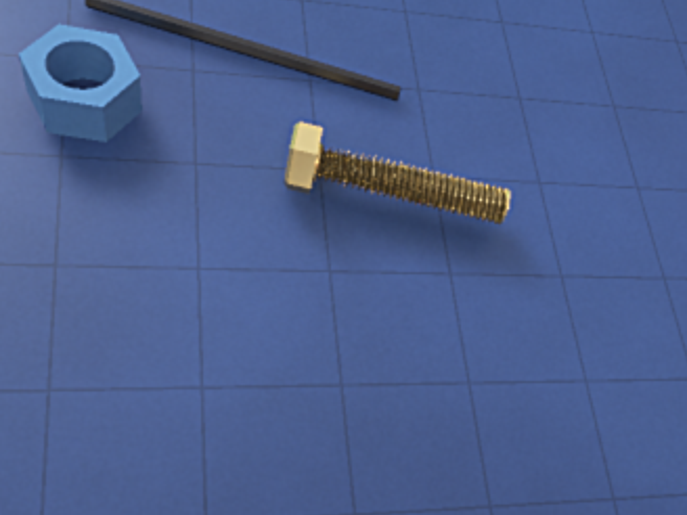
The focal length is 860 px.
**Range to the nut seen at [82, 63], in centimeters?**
18.9

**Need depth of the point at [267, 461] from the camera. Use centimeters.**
15.1

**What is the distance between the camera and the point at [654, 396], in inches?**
6.8

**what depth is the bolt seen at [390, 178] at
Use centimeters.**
18.2

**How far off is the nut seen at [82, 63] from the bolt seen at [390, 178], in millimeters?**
67

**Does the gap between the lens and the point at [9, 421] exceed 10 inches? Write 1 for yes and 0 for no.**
0

